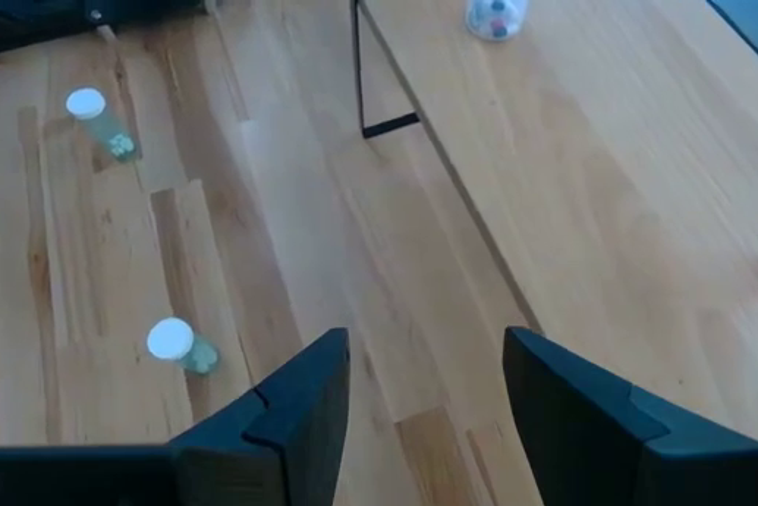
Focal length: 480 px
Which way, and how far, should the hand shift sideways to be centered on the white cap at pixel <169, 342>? Left by 14.7 cm
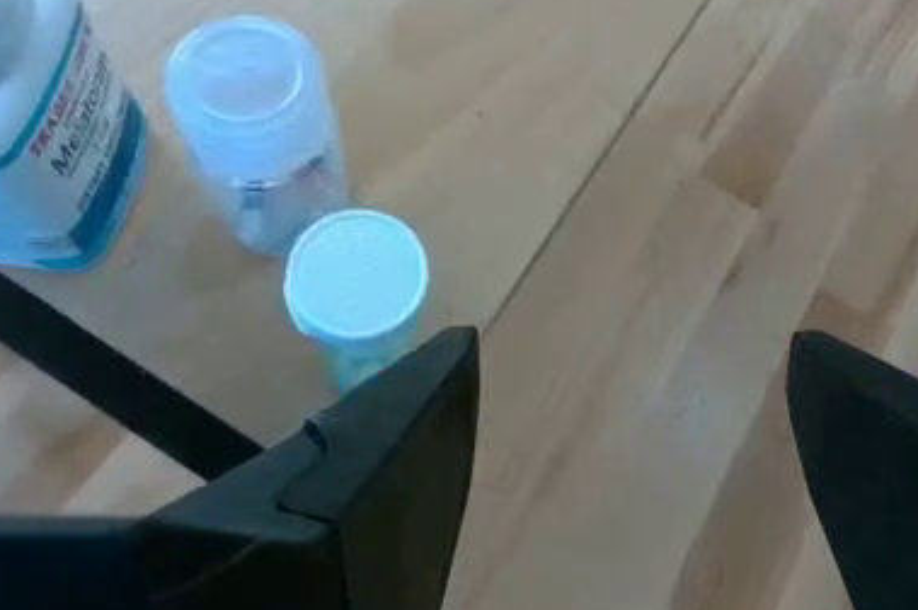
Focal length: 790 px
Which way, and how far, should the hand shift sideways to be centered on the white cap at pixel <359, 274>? Left by 5.1 cm
